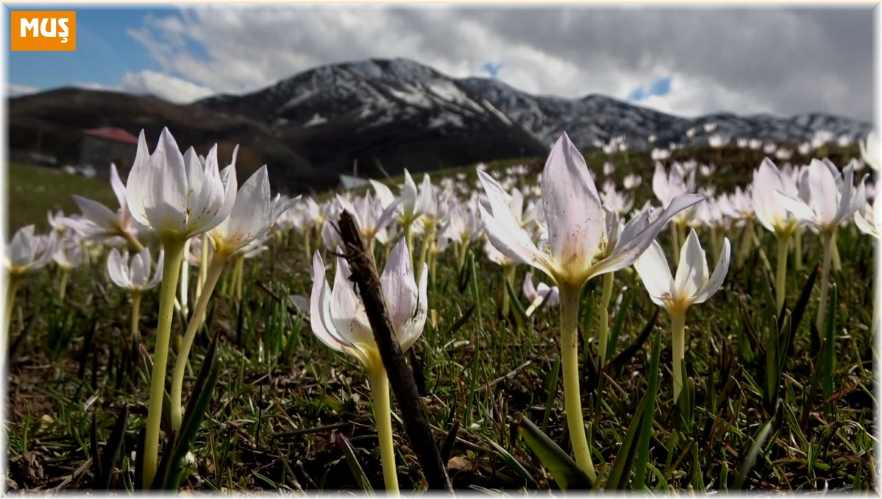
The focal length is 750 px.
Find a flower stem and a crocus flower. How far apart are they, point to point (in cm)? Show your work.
Flower stem: at (160, 358), depth ≈ 28.9 cm
Crocus flower: at (173, 221), depth ≈ 28.6 cm
Offset across the image ≈ 5.3 cm
Depth offset = 28.9 - 28.6 = 0.3 cm
Distance = √(offset across the image² + depth offset²) = √(5.3² + 0.3²) = 5.3 cm
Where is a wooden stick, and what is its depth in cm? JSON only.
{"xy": [392, 356], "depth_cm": 23.1}
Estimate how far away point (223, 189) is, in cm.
29.4
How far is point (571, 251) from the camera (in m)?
0.256
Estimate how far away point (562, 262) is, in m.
0.258
